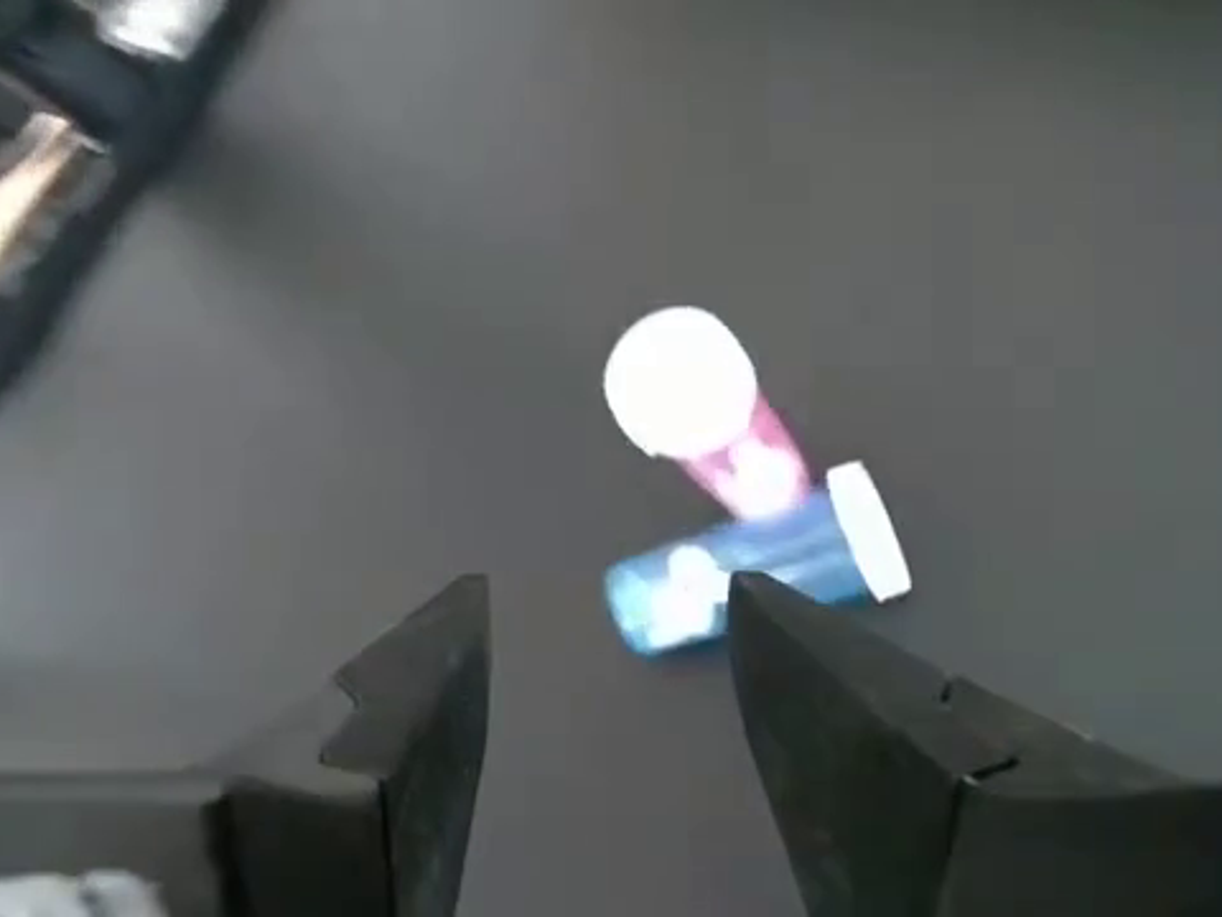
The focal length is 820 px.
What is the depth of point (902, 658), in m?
0.078
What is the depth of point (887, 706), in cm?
6.8
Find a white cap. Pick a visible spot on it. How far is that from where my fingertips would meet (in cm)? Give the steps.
Where the fingertips would meet: pixel (608, 601), depth ≈ 10.9 cm
White cap: pixel (681, 373), depth ≈ 15.7 cm
Forward = object depth - fingertip depth = 15.7 - 10.9 = 4.8 cm
Right of the fingertips ≈ 1.9 cm
Down from the fingertips ≈ -3.5 cm
Distance = √(forward² + right² + down²) = √(4.8² + 1.9² + (-3.5)²) = 6.2 cm
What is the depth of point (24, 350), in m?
0.447
